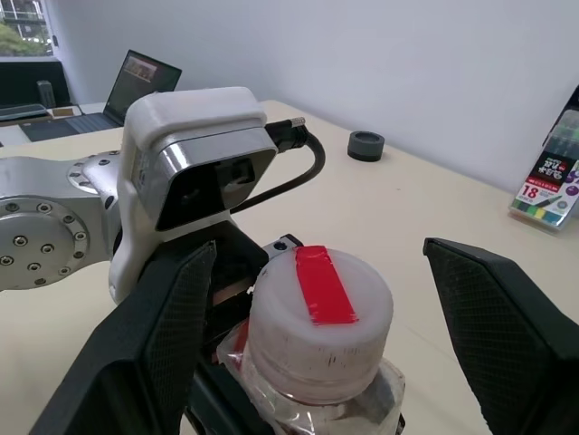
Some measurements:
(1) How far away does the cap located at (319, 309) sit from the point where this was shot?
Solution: 3.8 inches
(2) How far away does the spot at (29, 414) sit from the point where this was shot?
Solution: 9.5 inches
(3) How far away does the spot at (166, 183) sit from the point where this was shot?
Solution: 4.3 inches
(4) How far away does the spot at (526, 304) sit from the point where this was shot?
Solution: 2.6 inches
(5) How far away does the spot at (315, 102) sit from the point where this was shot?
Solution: 34.0 inches
